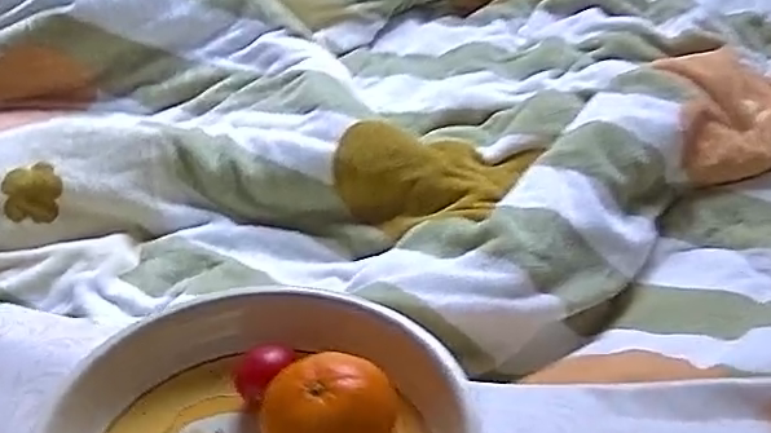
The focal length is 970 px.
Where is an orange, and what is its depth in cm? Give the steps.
Position in the image: (327, 415)
Edges: (263, 404), (392, 432)
Apparent span = √((392 - 263)² + (432 - 404)²) = 132 px
Actual span ≈ 5.5 cm
Distance = focal length × actual span / apparent span = 970 × 5.5 / 132 = 40.4 cm
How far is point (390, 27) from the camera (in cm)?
114.5
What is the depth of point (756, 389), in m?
0.443
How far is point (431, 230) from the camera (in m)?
0.749
